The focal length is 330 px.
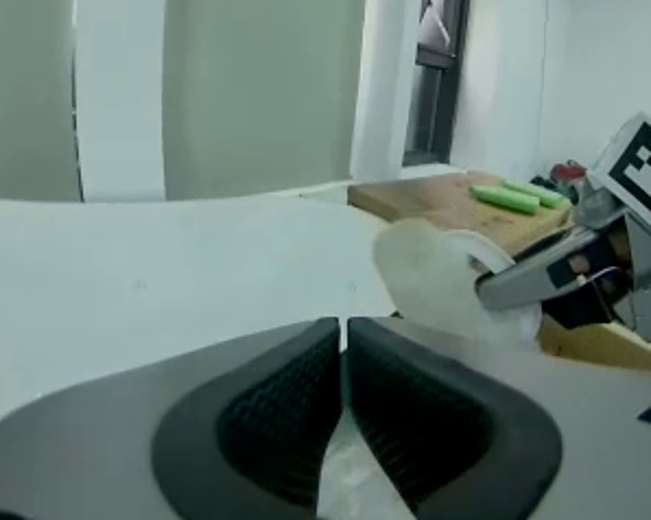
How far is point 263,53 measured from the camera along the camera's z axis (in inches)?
35.20

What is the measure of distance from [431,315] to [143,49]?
0.818 metres

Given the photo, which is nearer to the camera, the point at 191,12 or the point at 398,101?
the point at 191,12

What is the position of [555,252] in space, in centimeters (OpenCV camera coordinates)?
(16.4, 0.3, 21.1)

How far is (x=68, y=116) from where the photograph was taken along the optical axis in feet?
2.208

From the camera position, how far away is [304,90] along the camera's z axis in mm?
1048

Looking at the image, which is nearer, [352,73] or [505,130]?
[352,73]

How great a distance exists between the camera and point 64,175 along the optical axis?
74.0cm

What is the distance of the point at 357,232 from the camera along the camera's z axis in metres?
0.867

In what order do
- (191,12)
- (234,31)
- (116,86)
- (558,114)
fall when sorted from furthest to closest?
1. (558,114)
2. (234,31)
3. (191,12)
4. (116,86)

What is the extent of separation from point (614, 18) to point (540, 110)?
109.0 cm

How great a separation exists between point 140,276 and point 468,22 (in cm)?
192.6

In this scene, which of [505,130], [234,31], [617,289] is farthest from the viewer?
[505,130]

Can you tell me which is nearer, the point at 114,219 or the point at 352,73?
the point at 114,219

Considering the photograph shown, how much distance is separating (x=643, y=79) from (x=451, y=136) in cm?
181.0

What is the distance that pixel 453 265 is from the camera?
24.4cm

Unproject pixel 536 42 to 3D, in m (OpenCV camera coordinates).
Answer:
(1.391, -1.326, 1.572)

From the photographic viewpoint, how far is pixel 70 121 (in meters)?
0.682

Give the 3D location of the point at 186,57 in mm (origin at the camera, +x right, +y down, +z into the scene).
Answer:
(-409, -551, 777)

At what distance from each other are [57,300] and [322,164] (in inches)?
39.28

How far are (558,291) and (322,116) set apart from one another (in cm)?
110.3

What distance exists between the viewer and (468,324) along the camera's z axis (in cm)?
24.1

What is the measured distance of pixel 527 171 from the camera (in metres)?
2.185
